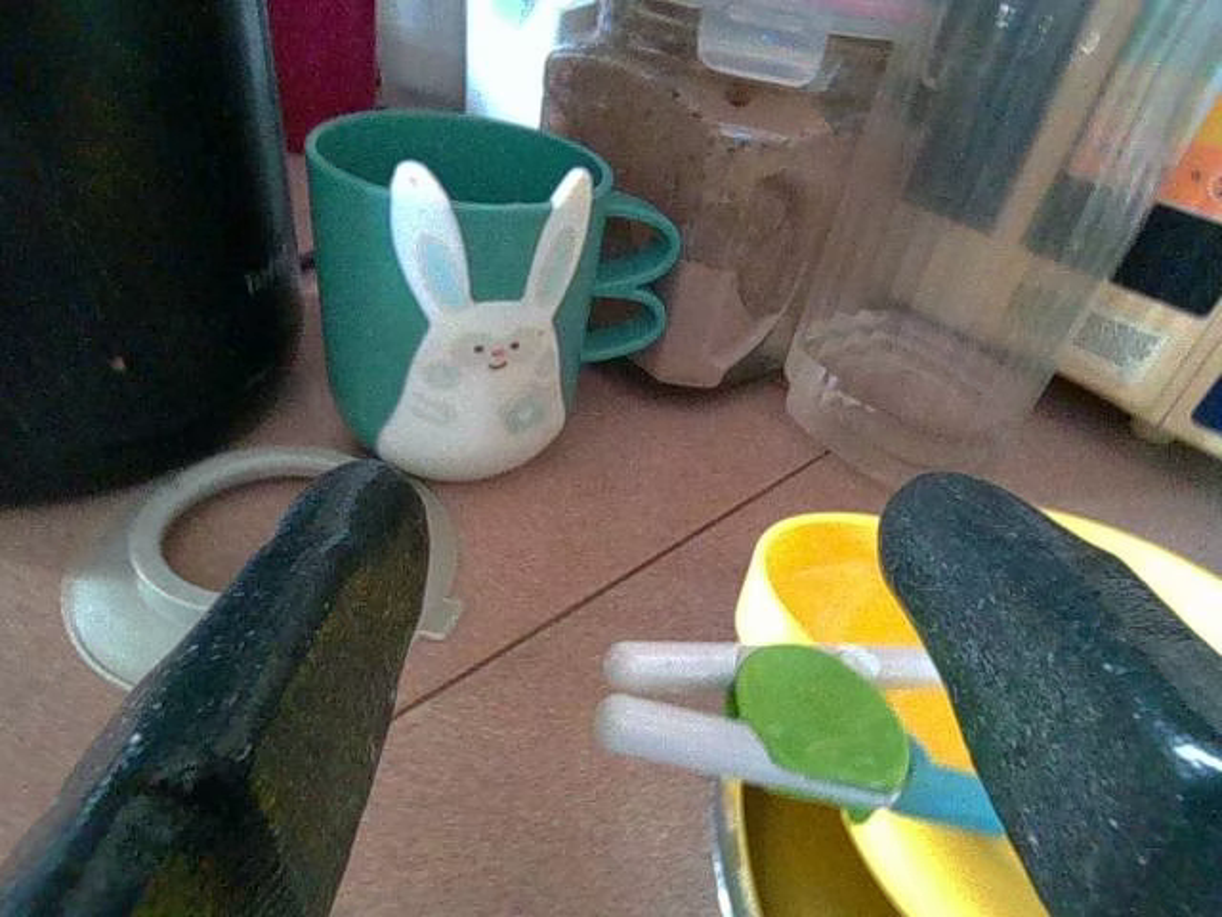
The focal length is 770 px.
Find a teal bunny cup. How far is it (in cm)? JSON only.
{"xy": [470, 287], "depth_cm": 19.1}
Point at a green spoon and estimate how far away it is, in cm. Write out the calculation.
Position in the image: (814, 715)
Endpoints: (736, 681), (909, 756)
Apparent span = √((909 - 736)² + (756 - 681)²) = 189 px
Actual span ≈ 2.6 cm
Depth = focal length · actual span / apparent span = 770 · 2.6 / 189 = 10.6 cm
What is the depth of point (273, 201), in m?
0.224
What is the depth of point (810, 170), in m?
0.245
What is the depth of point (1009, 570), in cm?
7.6
